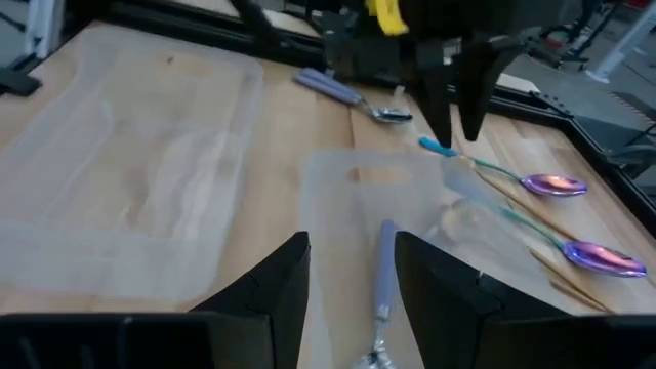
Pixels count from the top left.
the lilac-handled spoon at (391, 116) left-right relation to gripper = Right
the iridescent spoon at (549, 185) left-right relation to gripper = Right
the handle at (385, 275) left-right relation to gripper = Right
vertical end effector jog to the handle at (385, 275) in wrist frame = 4.2 inches down
forward reach from the jaw tips to the lilac-handled spoon at (391, 116) = 13.9 inches
the iridescent spoon at (549, 185) z distance from camera = 16.3 inches
